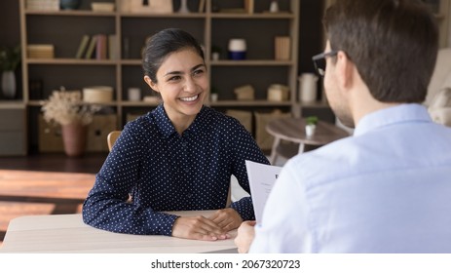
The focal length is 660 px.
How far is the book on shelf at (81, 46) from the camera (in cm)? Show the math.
Opposite edges: (87, 34), (77, 58)
Physical size ≈ 24.6 cm
Apparent size = √((87 - 77)² + (58 - 34)²) = 26 px
Distance = focal length · physical size / apparent size = 660 · 24.6 / 26 = 624.5 cm
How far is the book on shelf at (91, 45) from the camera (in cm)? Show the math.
Opposite edges: (96, 35), (87, 59)
Physical size ≈ 24.0 cm
Apparent size = √((96 - 87)² + (59 - 35)²) = 26 px
Distance = focal length · physical size / apparent size = 660 · 24.0 / 26 = 609.2 cm
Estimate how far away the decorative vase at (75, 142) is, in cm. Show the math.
Opposite edges: (74, 123), (74, 156)
Physical size ≈ 30.2 cm
Apparent size = 156 - 123 = 33 px
Distance = focal length · physical size / apparent size = 660 · 30.2 / 33 = 604.0 cm
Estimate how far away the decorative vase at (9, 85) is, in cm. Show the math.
Opposite edges: (8, 70), (8, 97)
Physical size ≈ 25.3 cm
Apparent size = 97 - 70 = 27 px
Distance = focal length · physical size / apparent size = 660 · 25.3 / 27 = 618.4 cm
